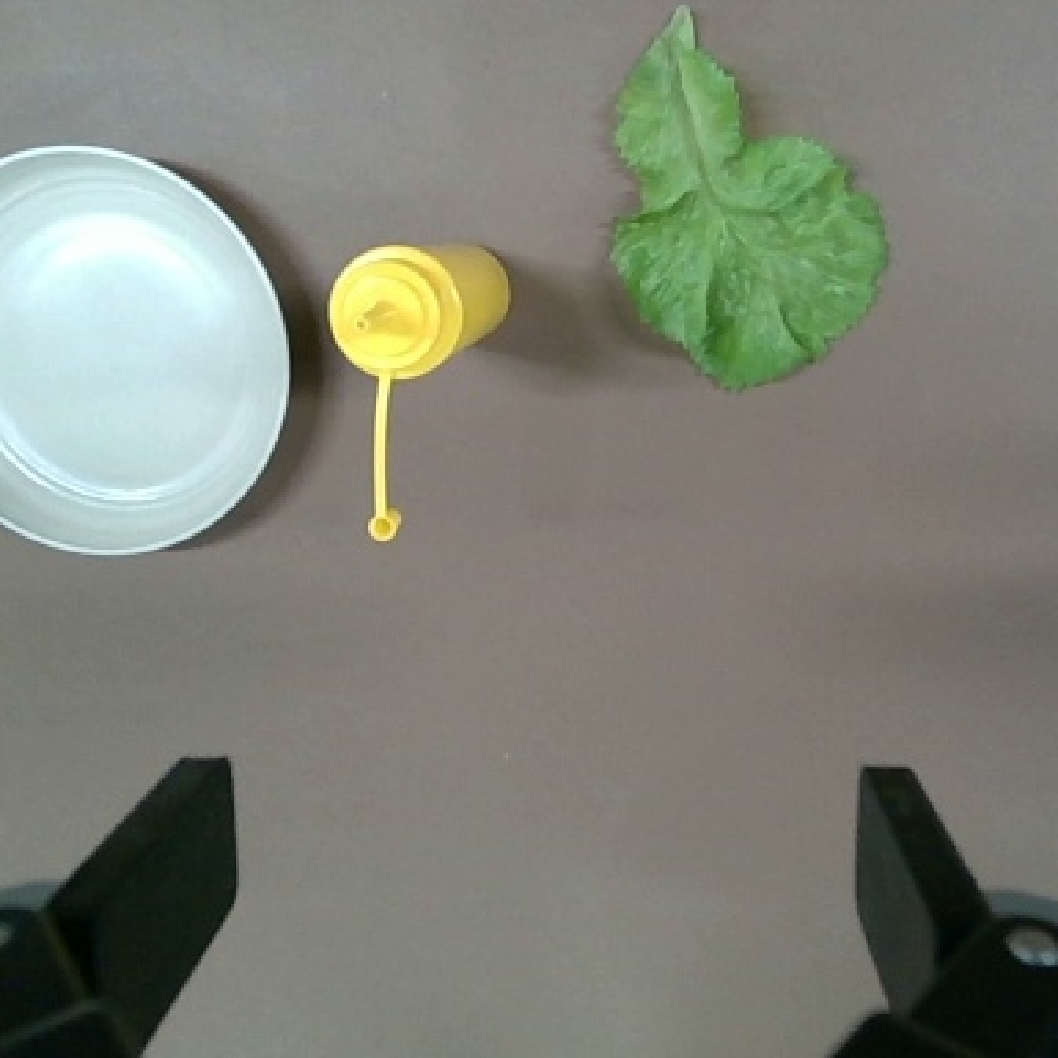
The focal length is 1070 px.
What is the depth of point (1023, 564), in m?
0.517
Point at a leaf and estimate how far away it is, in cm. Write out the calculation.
Pixel: (748, 254)
Edge pixels: (618, 119), (840, 336)
Span in the image = √((840 − 618)² + (336 − 119)²) = 310 px
True span ≈ 14.4 cm
Distance = focal length × true span / span in the image = 1070 × 14.4 / 310 = 49.7 cm
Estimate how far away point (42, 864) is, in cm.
58.7
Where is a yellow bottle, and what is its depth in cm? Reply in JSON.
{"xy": [408, 303], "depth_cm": 36.3}
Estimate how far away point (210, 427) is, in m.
0.528
